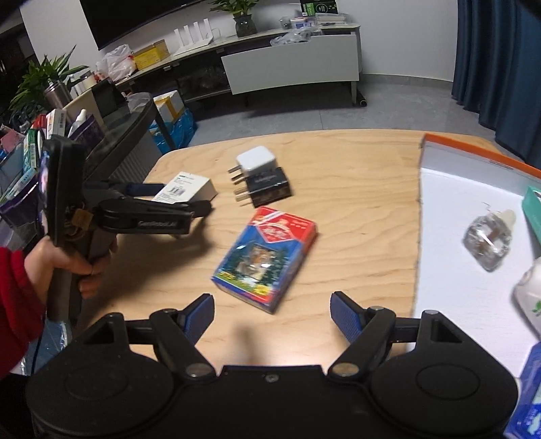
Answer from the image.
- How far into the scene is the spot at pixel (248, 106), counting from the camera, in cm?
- 136.4cm, roughly.
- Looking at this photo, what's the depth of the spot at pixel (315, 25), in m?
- 0.901m.
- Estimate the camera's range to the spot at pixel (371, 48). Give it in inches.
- 46.4in.
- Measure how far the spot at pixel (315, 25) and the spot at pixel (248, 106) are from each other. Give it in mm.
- Best guess: 638mm.
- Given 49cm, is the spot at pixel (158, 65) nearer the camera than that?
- No
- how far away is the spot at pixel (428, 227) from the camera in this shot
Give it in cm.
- I'd say 21.6cm.
